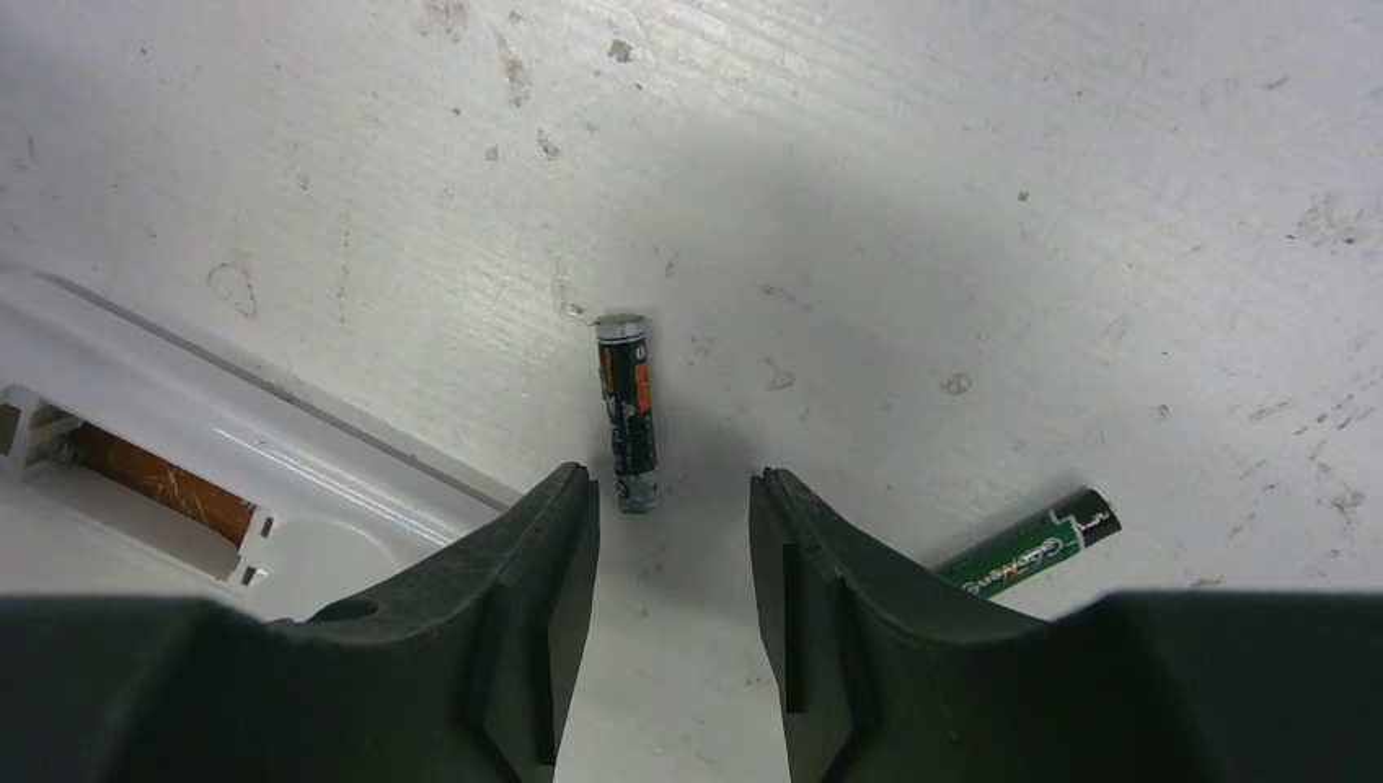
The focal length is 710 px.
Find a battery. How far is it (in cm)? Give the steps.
Position in the image: (622, 330)
Edge pixels: (620, 313), (635, 512)
Size in the image = sqrt((635 - 620)^2 + (512 - 313)^2) = 200 px
True size ≈ 4.3 cm
Distance from the camera = focal length * true size / size in the image = 710 * 4.3 / 200 = 15.3 cm
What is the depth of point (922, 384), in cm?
14.9
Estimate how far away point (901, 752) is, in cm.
5.9
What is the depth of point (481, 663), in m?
0.067
